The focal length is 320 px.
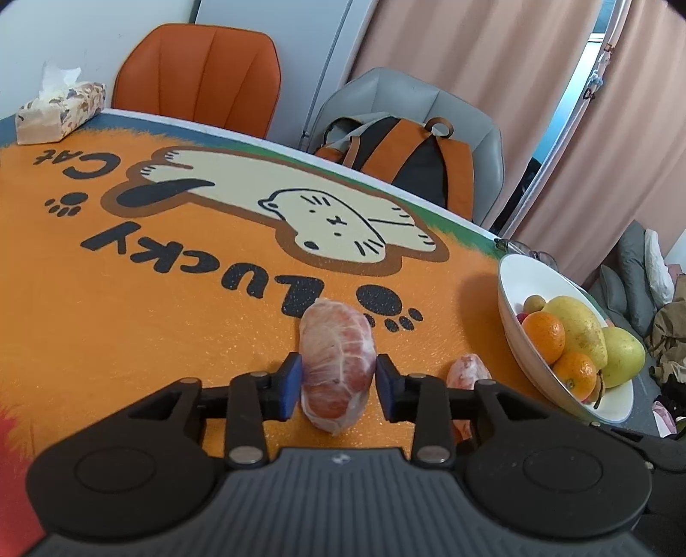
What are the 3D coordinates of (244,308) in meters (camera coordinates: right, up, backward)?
(-0.058, -0.013, -0.188)

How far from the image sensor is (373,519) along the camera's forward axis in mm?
43

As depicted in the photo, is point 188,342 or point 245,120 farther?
point 245,120

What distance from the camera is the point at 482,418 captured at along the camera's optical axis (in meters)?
0.079

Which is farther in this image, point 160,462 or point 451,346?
point 451,346

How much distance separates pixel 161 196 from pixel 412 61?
131.9 cm

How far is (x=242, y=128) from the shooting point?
78.9 centimetres

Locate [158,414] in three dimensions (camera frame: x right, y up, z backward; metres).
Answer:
(-0.054, -0.038, -0.078)

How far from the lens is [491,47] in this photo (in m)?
0.979

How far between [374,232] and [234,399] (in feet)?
0.817

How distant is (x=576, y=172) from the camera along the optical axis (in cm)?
121.8

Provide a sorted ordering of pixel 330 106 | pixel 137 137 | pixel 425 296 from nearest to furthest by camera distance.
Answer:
1. pixel 425 296
2. pixel 137 137
3. pixel 330 106

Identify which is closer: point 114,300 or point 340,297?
point 114,300

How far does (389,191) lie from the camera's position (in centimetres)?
40.1

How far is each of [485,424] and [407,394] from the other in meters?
0.032

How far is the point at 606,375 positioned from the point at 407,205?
30.6cm

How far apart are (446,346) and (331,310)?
0.356 feet

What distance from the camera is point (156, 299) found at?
0.551 ft

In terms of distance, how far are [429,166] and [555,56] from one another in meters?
1.181

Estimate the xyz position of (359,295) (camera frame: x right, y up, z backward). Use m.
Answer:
(0.014, -0.007, -0.233)

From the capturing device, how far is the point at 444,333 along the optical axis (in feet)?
0.766

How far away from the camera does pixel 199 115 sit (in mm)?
761

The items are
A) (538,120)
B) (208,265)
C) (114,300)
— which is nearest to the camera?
(114,300)
